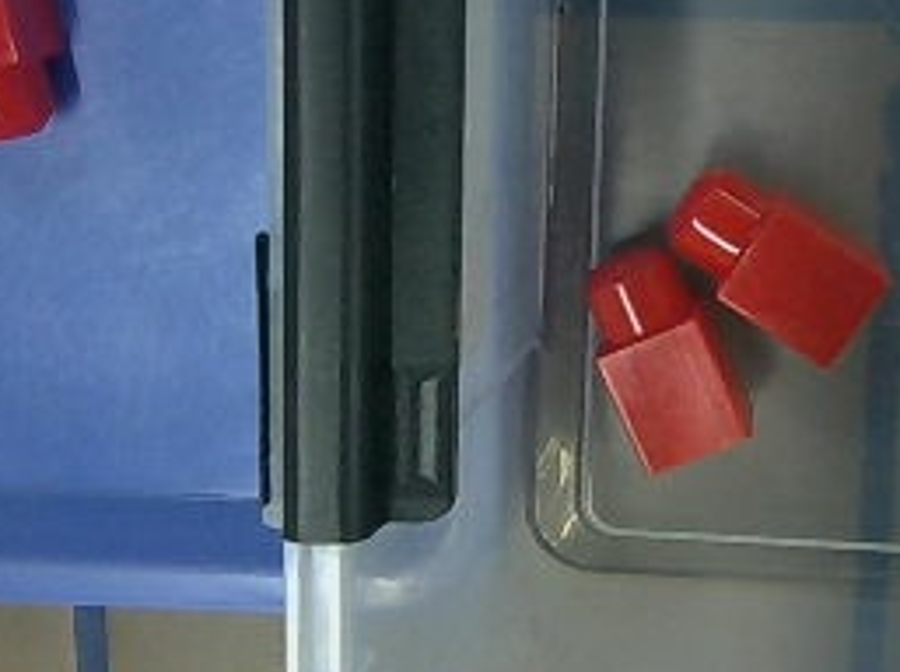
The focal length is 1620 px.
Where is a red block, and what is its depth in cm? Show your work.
Pixel: (782, 267)
Edge pixels: (685, 203), (862, 321)
Apparent size = sqrt((862 - 685)^2 + (321 - 203)^2) = 213 px
Actual size ≈ 5.6 cm
Distance = focal length * actual size / apparent size = 1620 * 5.6 / 213 = 42.6 cm
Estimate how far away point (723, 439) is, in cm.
43.6
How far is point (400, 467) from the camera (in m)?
0.306
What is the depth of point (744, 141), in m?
0.451
